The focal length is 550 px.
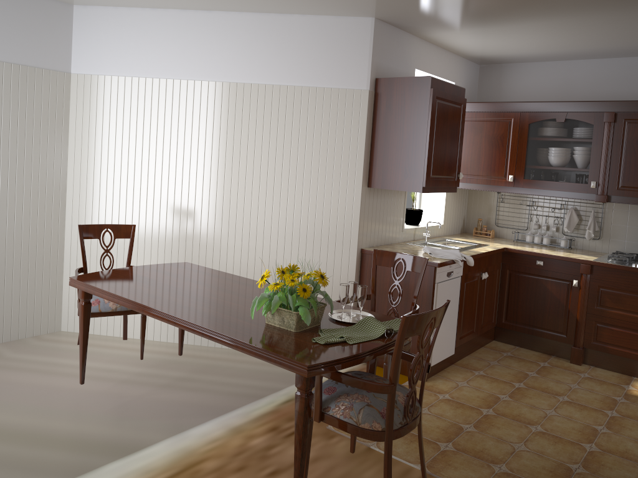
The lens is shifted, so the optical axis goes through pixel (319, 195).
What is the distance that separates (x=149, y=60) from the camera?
13.2ft

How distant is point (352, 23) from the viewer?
3854 mm

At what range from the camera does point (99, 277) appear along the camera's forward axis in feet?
9.20

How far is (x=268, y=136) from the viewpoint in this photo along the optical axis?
395 cm

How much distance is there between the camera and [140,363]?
367 centimetres

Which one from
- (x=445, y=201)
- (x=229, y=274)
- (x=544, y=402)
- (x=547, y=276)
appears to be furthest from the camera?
(x=445, y=201)

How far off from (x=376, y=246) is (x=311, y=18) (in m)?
1.72

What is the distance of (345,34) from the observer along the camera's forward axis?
3862 millimetres

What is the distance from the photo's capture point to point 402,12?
3665mm

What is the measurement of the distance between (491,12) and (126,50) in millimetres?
2569

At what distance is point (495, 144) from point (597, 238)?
117 cm

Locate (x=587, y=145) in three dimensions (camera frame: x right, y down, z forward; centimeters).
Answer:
(210, -38, 430)

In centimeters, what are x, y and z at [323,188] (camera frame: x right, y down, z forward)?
(3, -5, 393)

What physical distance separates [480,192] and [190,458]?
370 cm

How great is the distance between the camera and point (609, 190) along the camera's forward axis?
421cm

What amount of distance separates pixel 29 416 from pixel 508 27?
12.4 feet

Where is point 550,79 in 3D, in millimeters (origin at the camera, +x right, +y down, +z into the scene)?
(2064, -1032, 4911)

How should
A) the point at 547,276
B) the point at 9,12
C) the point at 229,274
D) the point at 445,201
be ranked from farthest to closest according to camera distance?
1. the point at 445,201
2. the point at 547,276
3. the point at 9,12
4. the point at 229,274

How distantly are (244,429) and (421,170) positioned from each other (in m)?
1.94

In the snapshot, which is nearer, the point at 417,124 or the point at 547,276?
the point at 417,124

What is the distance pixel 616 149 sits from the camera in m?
4.18

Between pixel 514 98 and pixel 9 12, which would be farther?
pixel 514 98

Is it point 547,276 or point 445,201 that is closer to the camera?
point 547,276
